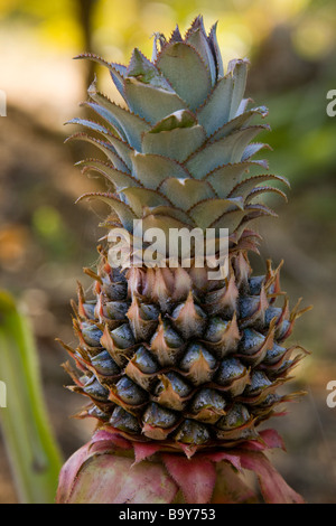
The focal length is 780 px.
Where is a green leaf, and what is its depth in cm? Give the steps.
Position in the image: (221, 151)
Endpoints: (189, 170), (262, 127)
Size in the image = √((262 - 189)² + (170 - 127)²) = 85 px
Physical size ≈ 3.6 cm
Depth = focal length · physical size / size in the image = 780 · 3.6 / 85 = 33.0 cm
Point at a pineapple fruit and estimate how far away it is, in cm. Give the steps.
Position in the image: (166, 312)
Endpoints: (176, 30), (186, 467)
Size in the image = √((186 - 176)² + (467 - 30)²) = 437 px
Physical size ≈ 18.6 cm
Depth = focal length · physical size / size in the image = 780 · 18.6 / 437 = 33.2 cm
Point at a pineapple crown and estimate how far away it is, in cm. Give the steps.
Position in the image: (179, 139)
Endpoints: (155, 34), (231, 244)
Size in the image = √((231 - 155)² + (244 - 34)²) = 223 px
Physical size ≈ 9.5 cm
Depth = focal length · physical size / size in the image = 780 · 9.5 / 223 = 33.2 cm
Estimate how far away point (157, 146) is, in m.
0.326
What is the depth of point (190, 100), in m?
0.332
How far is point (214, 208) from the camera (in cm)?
32.7
